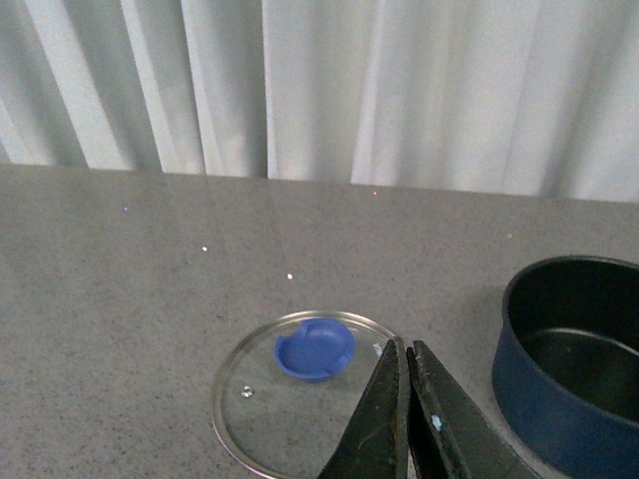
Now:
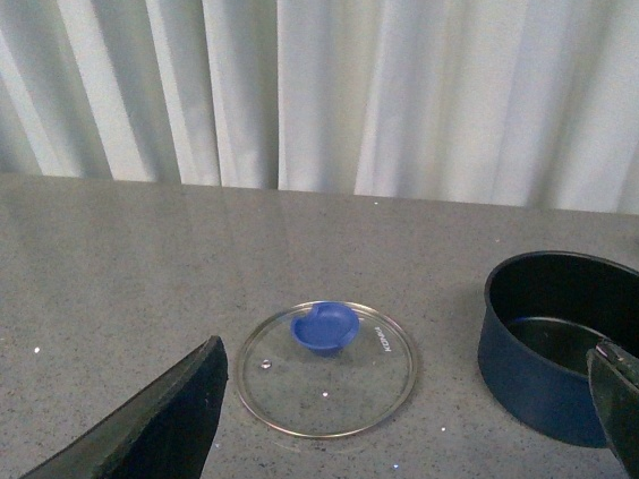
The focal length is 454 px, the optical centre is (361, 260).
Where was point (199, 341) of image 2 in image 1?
[174, 360]
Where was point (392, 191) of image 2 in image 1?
[393, 178]
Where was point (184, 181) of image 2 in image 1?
[164, 169]
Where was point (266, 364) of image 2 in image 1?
[247, 391]
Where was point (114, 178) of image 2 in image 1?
[89, 166]
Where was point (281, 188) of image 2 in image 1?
[271, 176]
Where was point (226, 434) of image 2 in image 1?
[199, 478]
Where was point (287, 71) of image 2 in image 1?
[273, 47]
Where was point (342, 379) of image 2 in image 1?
[336, 407]
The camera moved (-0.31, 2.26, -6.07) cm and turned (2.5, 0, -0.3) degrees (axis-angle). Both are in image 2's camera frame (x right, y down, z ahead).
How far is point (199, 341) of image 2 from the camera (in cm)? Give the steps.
Match in image 1: (174, 360)
Lens distortion: small
Corrected for the turn = (174, 360) rotated by (-2.5, 0, 0.3) degrees = (171, 380)
Parallax in y = 380 − 341 = 39 px
Pixels from centre = 380 − 260 = 120 px
Depth = (focal length × move down − pixels from centre × move ahead) / parallax = (454 × 2.26 − 120 × (-6.07)) / 39 = (1026.04 − (-728.4)) / 39 = 1754.44 / 39 = 45.0 cm
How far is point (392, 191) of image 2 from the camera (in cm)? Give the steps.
Match in image 1: (393, 178)
Lens distortion: small
Corrected for the turn = (393, 178) rotated by (-2.5, 0, 0.3) degrees = (393, 198)
Parallax in y = 198 − 191 = 7 px, too small to triangulate
Depth by eye ≈ 75.1 cm
